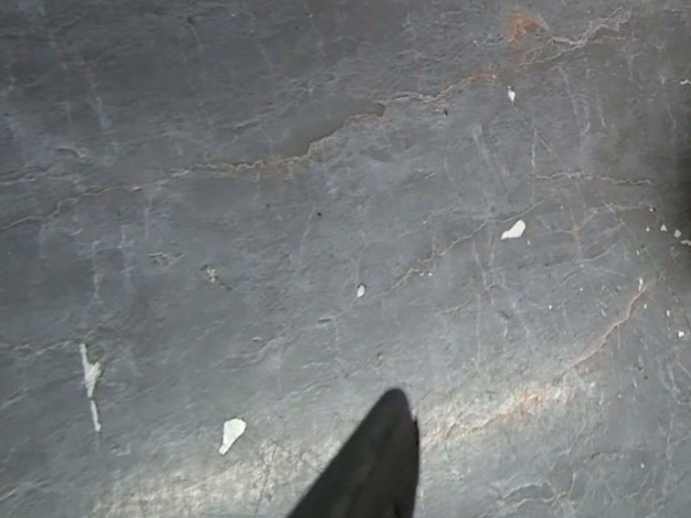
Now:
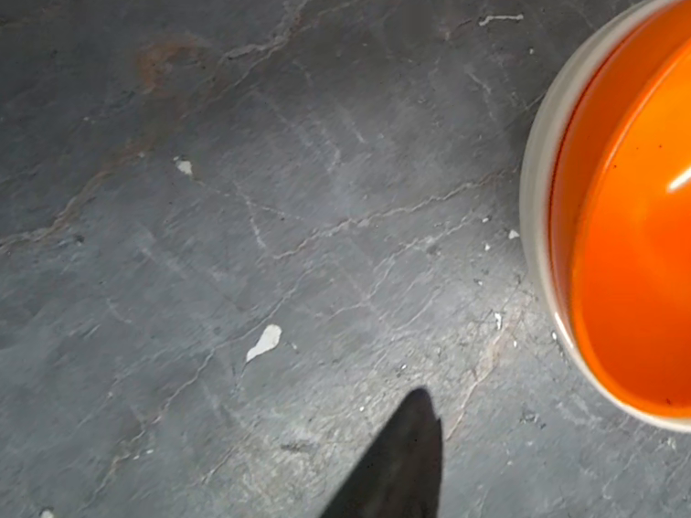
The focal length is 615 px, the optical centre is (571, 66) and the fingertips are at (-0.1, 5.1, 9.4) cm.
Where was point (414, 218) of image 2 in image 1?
[615, 189]
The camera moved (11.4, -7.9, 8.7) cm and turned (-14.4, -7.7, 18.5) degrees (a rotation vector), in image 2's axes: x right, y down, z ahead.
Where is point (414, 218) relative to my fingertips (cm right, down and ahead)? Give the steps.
Same point in image 1: (615, 189)
Lens distortion: small
Corrected for the turn = (615, 189) rotated by (14.4, 7.7, -18.5) degrees = (710, 2)
Parallax in x = 710 - 414 = 296 px
Pixels from centre = 710 - 571 = 139 px
Depth = (focal length · move right - pixels from centre · move ahead) / parallax = (615 · 11.4 - 139 · 8.7) / 296 = (7011 - 1209.3) / 296 = 5801.7 / 296 = 19.6 cm
Right of the camera ≈ -5.0 cm
Down from the camera ≈ 4.5 cm
Offset = (right, down, depth) - fingertips = (-5.0, 4.5, 19.6) - (-0.1, 5.1, 9.4) = (-4.9, -0.6, 10.2) cm
Between the fingers? no
